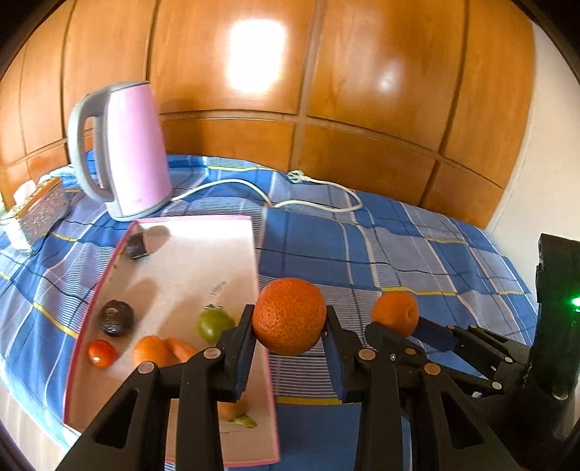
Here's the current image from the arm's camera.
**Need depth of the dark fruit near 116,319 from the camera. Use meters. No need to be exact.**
0.17m

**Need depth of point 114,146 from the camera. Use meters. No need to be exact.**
0.24m

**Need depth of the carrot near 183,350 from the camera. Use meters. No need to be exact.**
0.17m

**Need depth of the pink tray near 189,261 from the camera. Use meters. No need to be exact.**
0.27m

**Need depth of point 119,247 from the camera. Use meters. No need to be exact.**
0.24m

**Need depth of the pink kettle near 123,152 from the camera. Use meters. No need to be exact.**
0.25m

